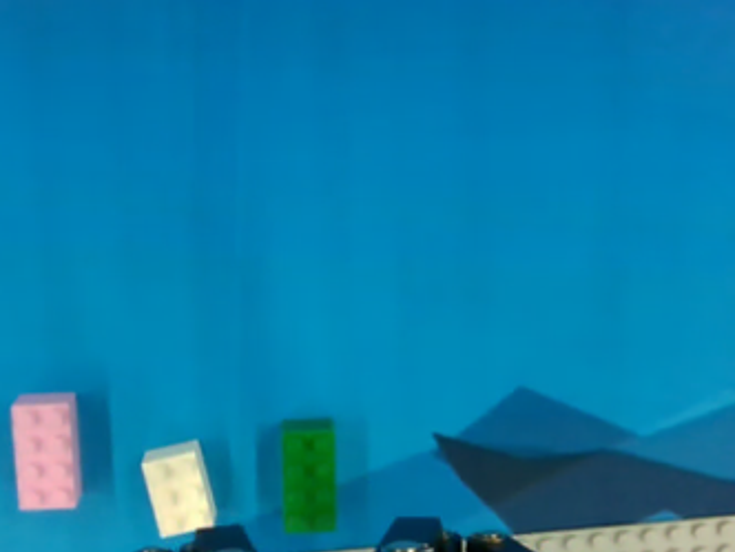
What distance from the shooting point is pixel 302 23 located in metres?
0.277

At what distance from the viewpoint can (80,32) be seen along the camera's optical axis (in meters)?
0.273

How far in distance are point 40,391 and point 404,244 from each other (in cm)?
11.6

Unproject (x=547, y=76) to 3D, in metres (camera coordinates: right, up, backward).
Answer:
(0.051, 0.056, -0.286)

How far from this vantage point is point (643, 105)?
0.289m

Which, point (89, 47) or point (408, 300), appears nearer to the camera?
point (89, 47)

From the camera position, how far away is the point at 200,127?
0.281 meters

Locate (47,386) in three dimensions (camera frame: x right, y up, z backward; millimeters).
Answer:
(-95, -33, -293)

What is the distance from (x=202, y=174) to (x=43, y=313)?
0.062 metres

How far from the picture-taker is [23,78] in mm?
274

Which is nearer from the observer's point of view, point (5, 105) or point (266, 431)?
point (5, 105)

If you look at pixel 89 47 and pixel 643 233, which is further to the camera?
pixel 643 233

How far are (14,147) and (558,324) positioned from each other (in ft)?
0.544

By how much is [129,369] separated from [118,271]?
30mm

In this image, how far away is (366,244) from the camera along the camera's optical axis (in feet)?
0.956

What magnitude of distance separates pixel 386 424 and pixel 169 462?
66mm

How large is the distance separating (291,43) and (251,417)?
0.110m

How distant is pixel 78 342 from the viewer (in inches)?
11.44

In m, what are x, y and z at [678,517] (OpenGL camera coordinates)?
(0.097, -0.075, -0.317)

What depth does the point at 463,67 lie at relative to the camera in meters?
0.283

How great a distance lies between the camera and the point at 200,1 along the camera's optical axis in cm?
27.4
